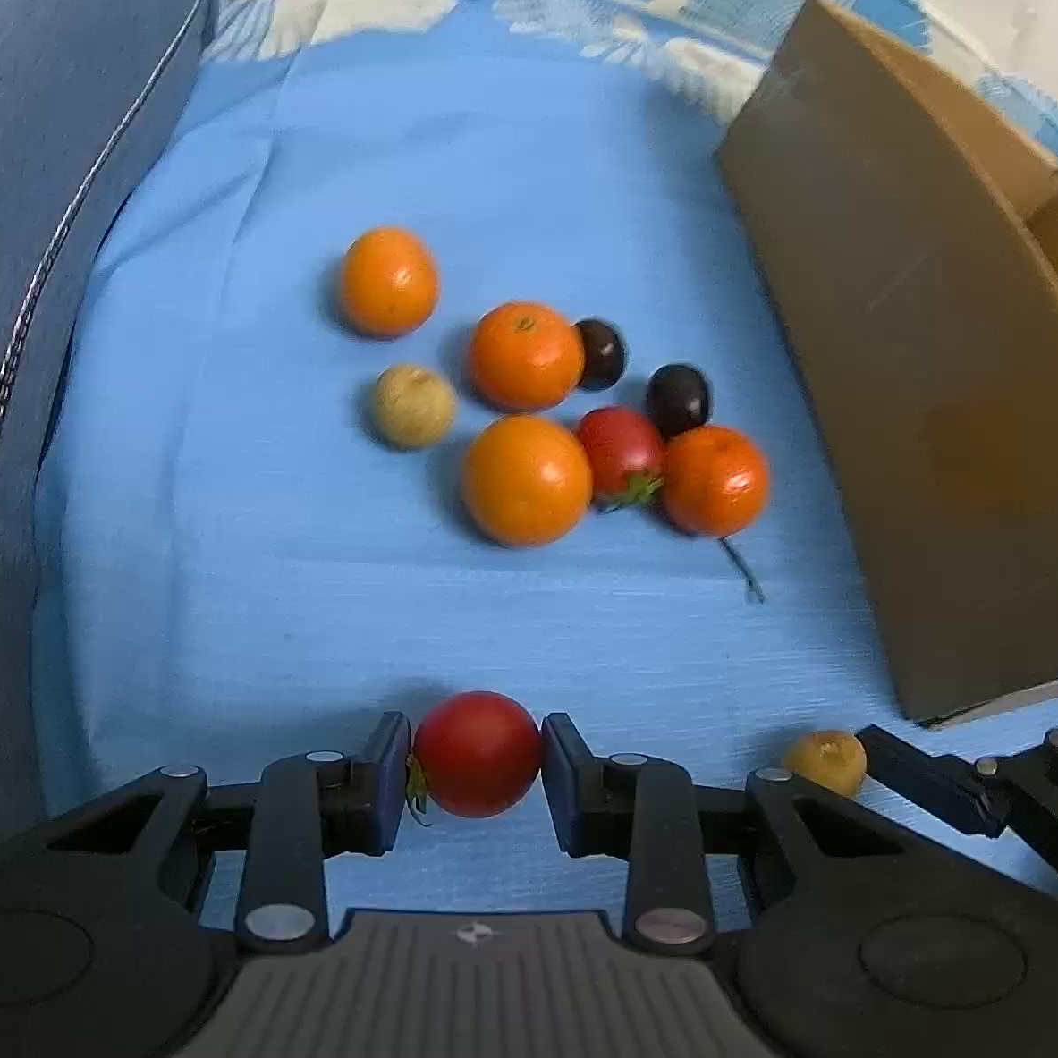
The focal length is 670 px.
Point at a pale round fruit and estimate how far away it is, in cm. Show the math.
Location: (414, 405)
Endpoints: (368, 406), (456, 406)
Apparent span = 456 − 368 = 88 px
True span ≈ 2.8 cm
Distance = focal length × true span ÷ apparent span = 670 × 2.8 ÷ 88 = 21.3 cm
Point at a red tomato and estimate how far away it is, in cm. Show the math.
Location: (477, 754)
Endpoints: (470, 692), (477, 818)
Apparent span = √((477 − 470)² + (818 − 692)²) = 126 px
True span ≈ 2.9 cm
Distance = focal length × true span ÷ apparent span = 670 × 2.9 ÷ 126 = 15.4 cm
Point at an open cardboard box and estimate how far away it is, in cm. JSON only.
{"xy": [945, 401], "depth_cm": 20.6}
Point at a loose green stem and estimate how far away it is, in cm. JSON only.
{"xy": [745, 571], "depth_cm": 23.5}
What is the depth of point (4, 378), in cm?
15.7
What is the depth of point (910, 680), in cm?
22.6
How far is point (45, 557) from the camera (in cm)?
17.6
